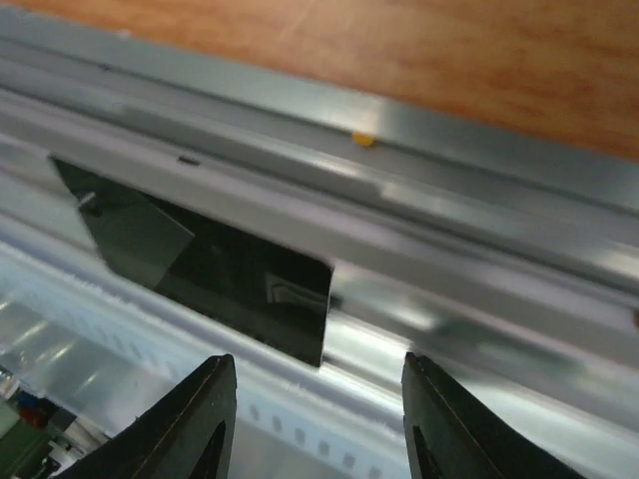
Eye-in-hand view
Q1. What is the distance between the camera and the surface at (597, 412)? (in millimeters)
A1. Approximately 84 millimeters

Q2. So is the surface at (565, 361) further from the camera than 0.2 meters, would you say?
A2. No

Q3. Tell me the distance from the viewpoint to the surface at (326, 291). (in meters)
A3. Approximately 0.095 meters

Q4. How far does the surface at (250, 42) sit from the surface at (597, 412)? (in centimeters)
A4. Approximately 10.2 centimeters

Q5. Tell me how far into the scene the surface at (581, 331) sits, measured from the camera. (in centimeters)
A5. Approximately 7.7 centimeters

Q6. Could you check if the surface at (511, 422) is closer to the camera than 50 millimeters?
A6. No

